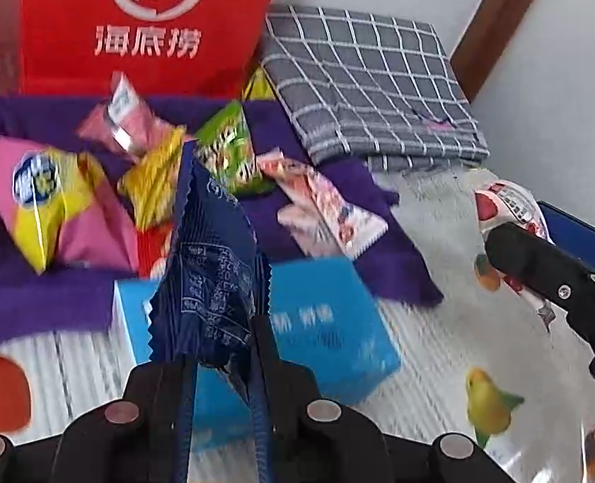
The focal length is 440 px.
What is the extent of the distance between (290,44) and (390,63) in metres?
0.16

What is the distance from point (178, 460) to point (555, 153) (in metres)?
0.74

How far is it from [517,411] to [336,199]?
250 millimetres

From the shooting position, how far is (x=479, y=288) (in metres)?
0.42

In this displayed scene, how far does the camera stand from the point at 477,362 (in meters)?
0.35

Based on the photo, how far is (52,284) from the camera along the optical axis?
0.22 metres

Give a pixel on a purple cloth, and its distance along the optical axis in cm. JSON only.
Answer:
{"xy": [1, 321], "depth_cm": 20.2}

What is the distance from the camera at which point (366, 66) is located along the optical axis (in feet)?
1.74

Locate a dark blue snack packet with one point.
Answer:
[213, 278]

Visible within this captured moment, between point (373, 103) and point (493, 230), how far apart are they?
360 millimetres

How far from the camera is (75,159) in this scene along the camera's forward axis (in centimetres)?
24.8

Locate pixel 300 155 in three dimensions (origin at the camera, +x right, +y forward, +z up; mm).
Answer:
(4, 424, 84)

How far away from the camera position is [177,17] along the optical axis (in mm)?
327

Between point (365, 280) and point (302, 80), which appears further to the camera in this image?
point (302, 80)

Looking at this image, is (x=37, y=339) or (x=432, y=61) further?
(x=432, y=61)

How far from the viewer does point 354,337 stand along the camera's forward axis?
24.8cm

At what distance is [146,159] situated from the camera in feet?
0.91

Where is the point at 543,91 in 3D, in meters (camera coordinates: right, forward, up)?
(0.425, 0.616, 0.237)

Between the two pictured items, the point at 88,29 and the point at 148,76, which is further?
the point at 148,76
